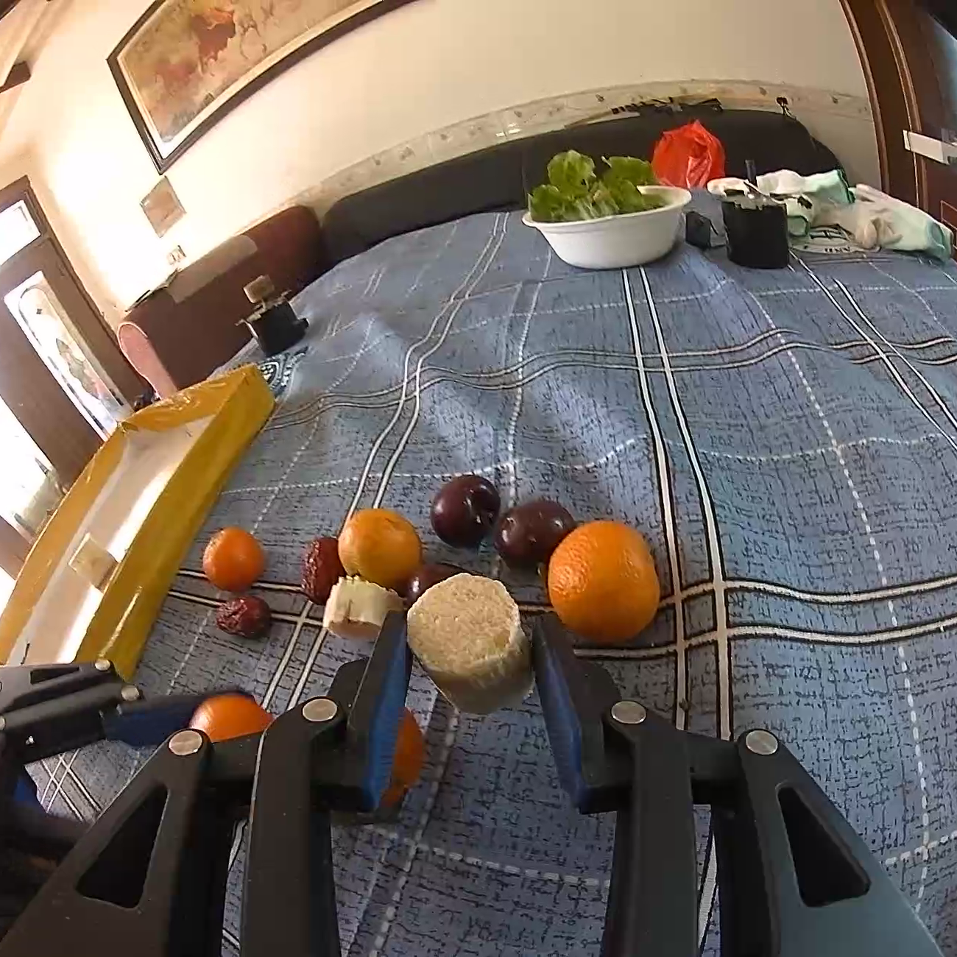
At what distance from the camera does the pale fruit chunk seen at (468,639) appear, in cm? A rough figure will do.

approx. 11 cm

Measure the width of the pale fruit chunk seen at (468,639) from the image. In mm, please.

approx. 26 mm

